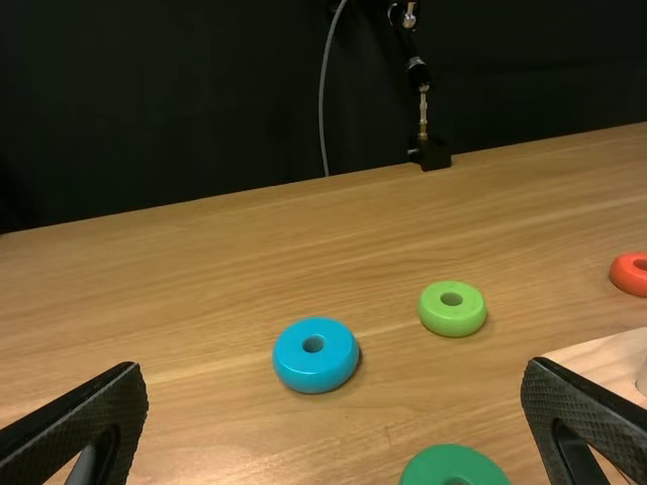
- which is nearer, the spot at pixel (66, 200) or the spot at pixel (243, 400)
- the spot at pixel (243, 400)
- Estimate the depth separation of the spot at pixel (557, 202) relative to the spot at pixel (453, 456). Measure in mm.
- about 264 millimetres
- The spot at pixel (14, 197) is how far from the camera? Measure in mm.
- about 640 millimetres
